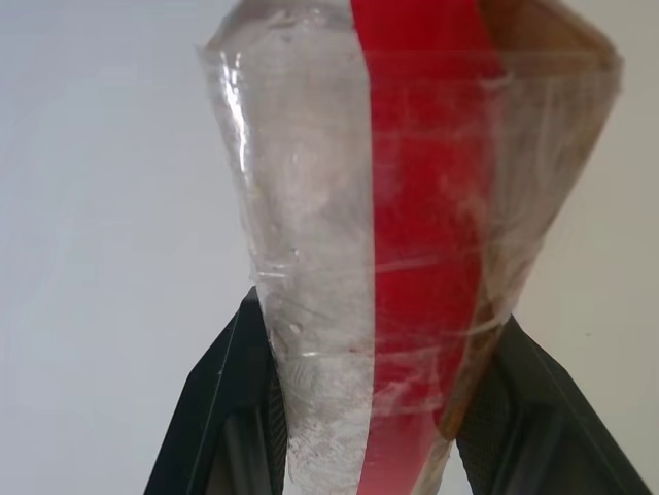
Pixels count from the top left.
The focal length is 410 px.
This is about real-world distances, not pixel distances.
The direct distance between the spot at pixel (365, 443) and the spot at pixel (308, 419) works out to 0.011 meters.
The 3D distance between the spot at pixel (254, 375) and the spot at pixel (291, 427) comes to 0.021 meters.
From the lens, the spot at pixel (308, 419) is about 0.074 meters away.
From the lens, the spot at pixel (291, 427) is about 0.078 meters away.
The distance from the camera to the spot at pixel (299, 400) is 0.072 meters.
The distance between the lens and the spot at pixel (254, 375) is 0.063 meters.
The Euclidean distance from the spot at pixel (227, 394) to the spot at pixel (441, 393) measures 0.035 meters.
